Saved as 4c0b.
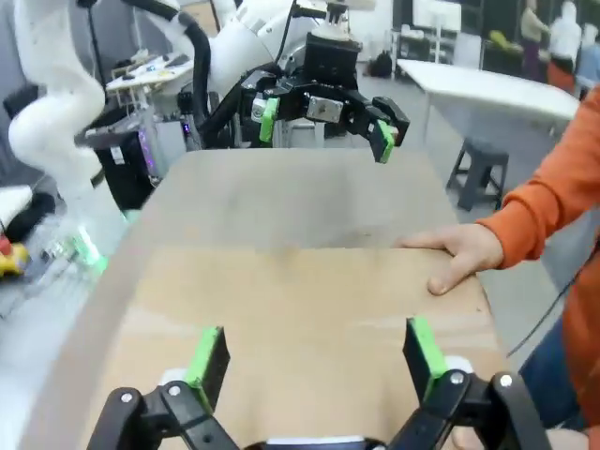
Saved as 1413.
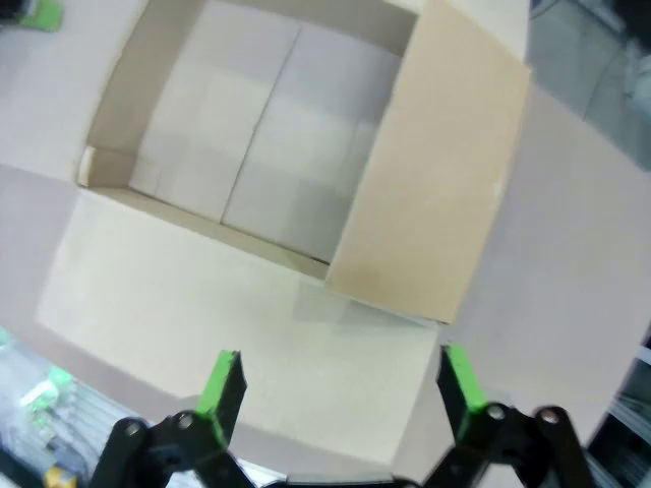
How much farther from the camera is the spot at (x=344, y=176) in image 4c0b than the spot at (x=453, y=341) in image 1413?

26.1 centimeters

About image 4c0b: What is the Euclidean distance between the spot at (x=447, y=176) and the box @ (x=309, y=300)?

224.3 centimeters

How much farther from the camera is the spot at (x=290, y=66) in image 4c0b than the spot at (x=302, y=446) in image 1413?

6.5 centimeters

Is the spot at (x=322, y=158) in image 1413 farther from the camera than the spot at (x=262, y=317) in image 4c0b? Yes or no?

yes

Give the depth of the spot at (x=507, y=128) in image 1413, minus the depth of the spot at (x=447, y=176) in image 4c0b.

-197.5 centimeters

